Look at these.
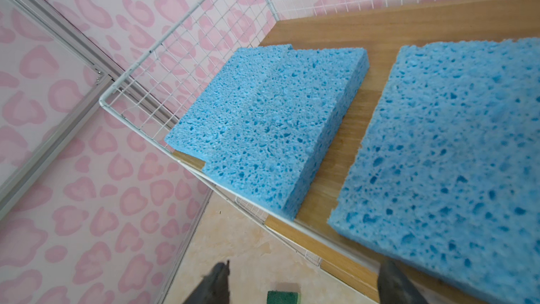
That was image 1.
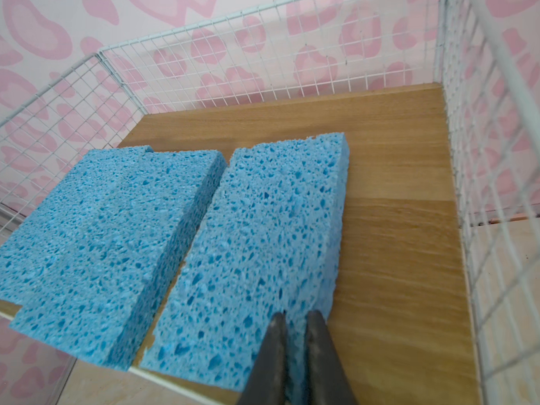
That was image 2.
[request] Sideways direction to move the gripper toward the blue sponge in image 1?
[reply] Right
